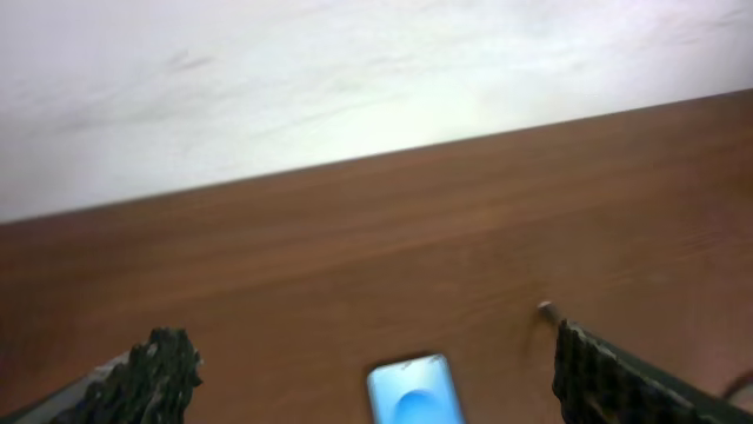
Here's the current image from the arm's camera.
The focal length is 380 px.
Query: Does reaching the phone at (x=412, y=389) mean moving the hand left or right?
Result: Right
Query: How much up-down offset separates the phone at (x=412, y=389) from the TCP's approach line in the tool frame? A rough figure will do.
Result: Down: 0.23 m
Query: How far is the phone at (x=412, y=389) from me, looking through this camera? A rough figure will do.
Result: 0.35 m
